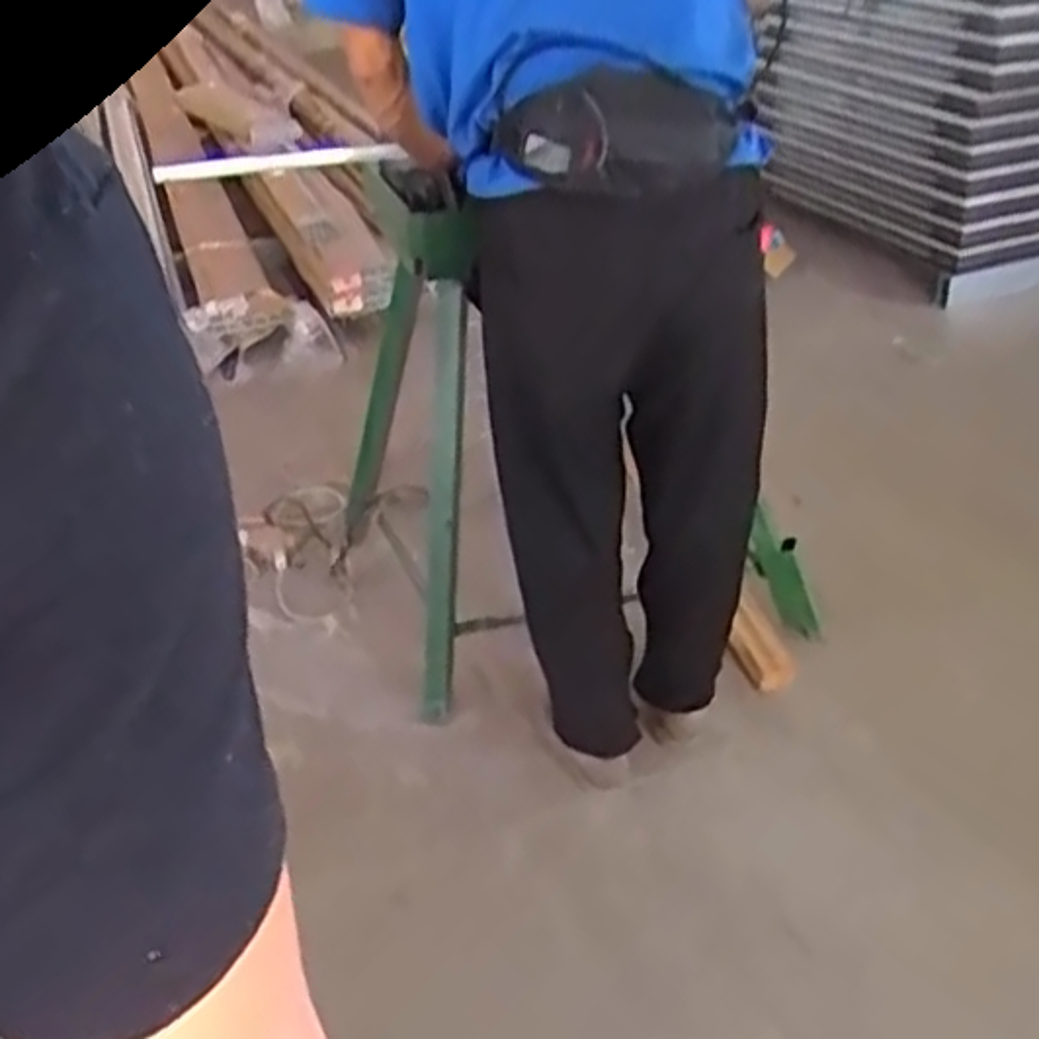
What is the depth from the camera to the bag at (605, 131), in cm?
117.6
